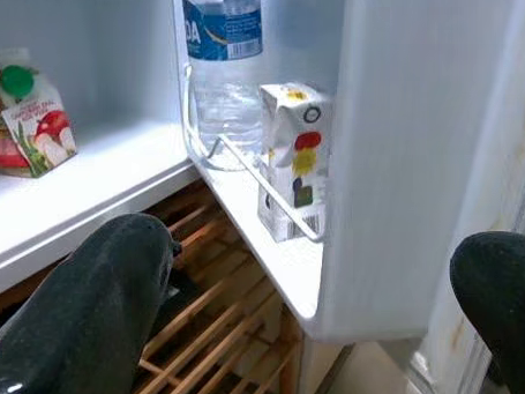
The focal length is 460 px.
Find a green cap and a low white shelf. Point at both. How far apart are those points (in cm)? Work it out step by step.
Green cap: pixel (16, 80), depth: about 43.5 cm
Low white shelf: pixel (50, 193), depth: about 43.6 cm
Gap in the image plane: about 11.2 cm
Depth gap = 43.6 - 43.5 = 0.1 cm
Straight-line distance = sqrt(gap in the image plane^2 + depth gap^2) = sqrt(11.2^2 + 0.1^2) = 11.2 cm
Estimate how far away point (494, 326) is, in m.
0.088
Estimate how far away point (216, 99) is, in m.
0.404
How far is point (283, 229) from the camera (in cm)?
32.3
